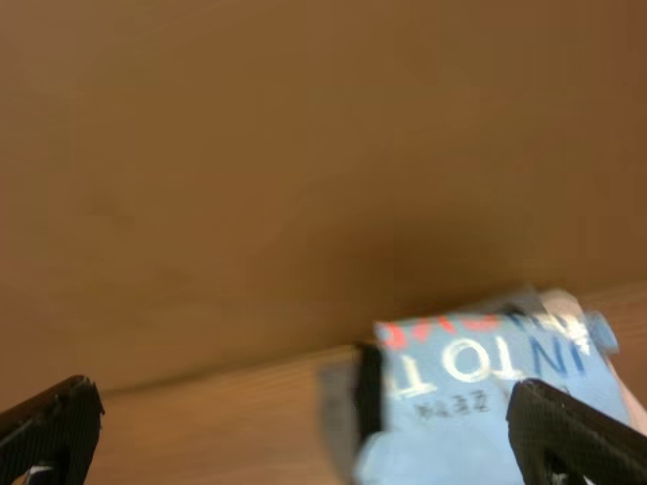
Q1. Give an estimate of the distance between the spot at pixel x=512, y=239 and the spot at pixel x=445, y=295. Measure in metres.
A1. Approx. 0.113 metres.

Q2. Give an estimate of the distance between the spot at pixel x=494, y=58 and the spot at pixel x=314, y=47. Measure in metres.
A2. Approx. 0.140 metres.

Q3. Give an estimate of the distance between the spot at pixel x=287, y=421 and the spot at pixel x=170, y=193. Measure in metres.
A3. Approx. 0.338 metres.

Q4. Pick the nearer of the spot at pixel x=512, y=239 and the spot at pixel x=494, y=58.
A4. The spot at pixel x=494, y=58.

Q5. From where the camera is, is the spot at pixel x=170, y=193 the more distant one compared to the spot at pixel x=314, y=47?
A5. Yes.

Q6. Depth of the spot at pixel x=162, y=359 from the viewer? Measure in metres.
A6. Approx. 0.596 metres.

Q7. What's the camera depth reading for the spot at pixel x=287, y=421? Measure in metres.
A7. Approx. 0.565 metres.

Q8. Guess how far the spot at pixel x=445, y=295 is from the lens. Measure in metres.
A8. Approx. 0.565 metres.

